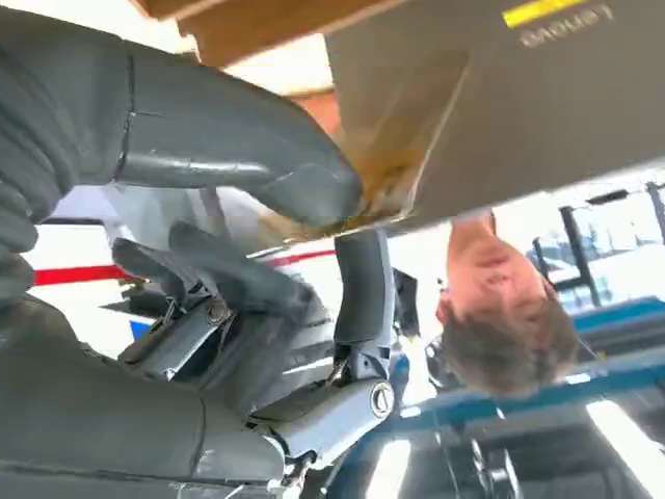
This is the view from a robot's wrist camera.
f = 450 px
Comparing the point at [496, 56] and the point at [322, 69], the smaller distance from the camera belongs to the point at [496, 56].
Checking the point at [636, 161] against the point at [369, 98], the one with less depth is the point at [636, 161].
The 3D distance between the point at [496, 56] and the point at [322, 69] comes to 35.1 centimeters.
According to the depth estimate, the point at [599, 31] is 30.4 centimeters from the camera.
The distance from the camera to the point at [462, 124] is 32.0 centimeters.
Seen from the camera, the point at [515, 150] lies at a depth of 30.0 centimeters.
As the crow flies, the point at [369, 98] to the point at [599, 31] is 16.8 centimeters.
